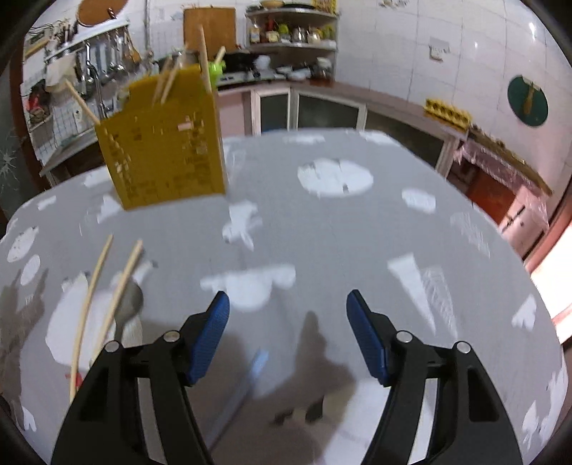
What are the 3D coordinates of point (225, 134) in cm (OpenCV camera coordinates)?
(-36.7, -60.5, 119.4)

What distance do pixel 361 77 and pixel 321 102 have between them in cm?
60.4

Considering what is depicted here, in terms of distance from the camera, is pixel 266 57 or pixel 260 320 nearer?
pixel 260 320

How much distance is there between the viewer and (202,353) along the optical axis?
7.3 cm

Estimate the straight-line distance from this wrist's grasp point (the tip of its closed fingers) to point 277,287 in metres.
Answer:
0.048

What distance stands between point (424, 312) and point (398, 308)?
2.7 centimetres

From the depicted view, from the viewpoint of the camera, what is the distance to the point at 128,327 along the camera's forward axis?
136mm

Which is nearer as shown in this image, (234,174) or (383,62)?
(234,174)

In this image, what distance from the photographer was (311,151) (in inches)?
13.82

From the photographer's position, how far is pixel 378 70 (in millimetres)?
1213

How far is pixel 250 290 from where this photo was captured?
0.566ft

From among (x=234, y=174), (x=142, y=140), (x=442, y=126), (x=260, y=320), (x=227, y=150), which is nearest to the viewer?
(x=260, y=320)

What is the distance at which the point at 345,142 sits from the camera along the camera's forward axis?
393mm

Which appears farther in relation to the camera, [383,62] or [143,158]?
[383,62]

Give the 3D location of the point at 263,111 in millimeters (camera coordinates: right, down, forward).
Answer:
(-147, -772, 1220)

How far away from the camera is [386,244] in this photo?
210mm

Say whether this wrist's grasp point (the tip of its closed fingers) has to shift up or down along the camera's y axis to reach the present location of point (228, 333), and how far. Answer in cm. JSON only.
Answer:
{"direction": "down", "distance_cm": 3.5}

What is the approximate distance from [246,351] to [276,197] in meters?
0.176

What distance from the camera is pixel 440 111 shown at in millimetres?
889

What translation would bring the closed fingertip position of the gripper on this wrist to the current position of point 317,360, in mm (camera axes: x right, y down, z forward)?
(20, 50, 4)

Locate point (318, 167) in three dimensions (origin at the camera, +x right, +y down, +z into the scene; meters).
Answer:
(0.047, -0.100, 0.315)

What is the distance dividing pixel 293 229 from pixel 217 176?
11.6 cm

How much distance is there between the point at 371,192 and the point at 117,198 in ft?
1.223

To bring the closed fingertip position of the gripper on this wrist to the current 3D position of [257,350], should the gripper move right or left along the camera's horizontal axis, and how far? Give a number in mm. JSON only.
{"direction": "left", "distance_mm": 22}

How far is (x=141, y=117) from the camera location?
17.4 centimetres

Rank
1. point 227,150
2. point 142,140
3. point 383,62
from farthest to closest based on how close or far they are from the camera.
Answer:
1. point 383,62
2. point 227,150
3. point 142,140

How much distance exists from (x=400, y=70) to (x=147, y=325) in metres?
1.836
